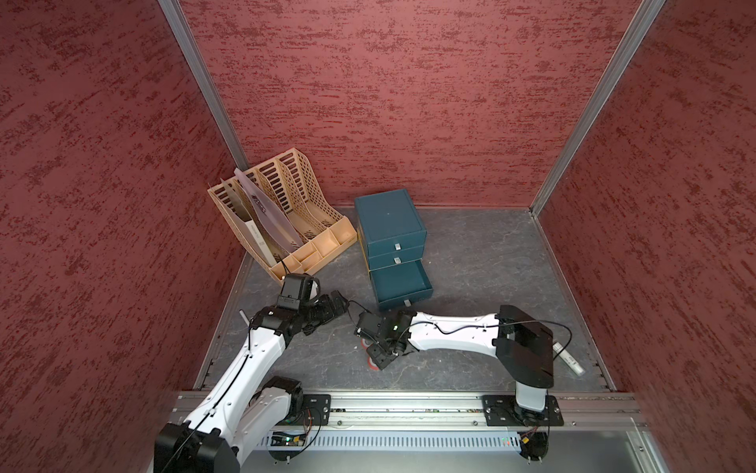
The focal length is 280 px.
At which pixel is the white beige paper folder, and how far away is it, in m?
(260, 239), 0.831 m
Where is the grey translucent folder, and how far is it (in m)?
(288, 237), 1.132 m
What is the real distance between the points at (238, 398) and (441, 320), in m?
0.366
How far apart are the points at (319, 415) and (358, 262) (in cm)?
48.9
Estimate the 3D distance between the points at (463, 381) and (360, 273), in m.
0.472
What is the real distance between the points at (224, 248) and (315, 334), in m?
0.446
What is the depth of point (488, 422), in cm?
73.9
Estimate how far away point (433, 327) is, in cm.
55.1
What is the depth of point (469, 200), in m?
1.257
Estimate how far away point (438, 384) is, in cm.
80.2
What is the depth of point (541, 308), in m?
0.950
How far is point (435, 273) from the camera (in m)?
1.034
